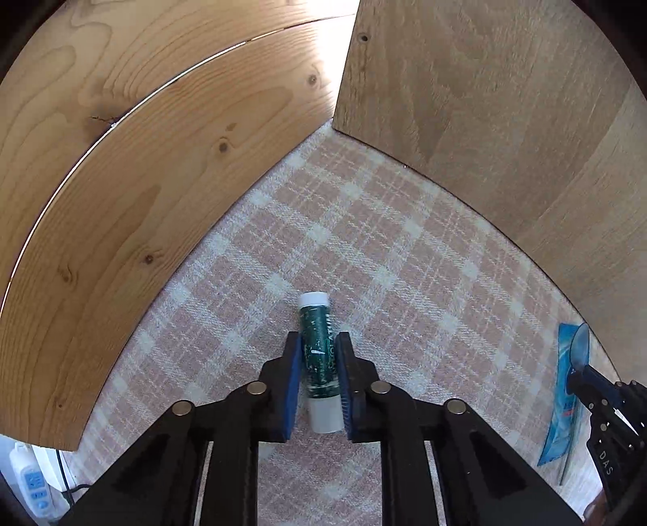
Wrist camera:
Distance, the surface at [217, 126] to the surface at [131, 404]?
Options: 166 millimeters | 100 millimeters | 275 millimeters | 61 millimeters
Answer: 166 millimeters
Where along the depth axis is the surface at [382, 250], counting from the camera?
Options: 183 millimeters | 129 millimeters
Answer: 129 millimeters
Say how far the surface at [313, 133] is from the surface at [382, 250].
Options: 53 millimeters | 101 millimeters
Answer: 101 millimeters
quick q: the surface at [298, 451] under 50 millimeters from the cam?
Options: No | Yes
Answer: No
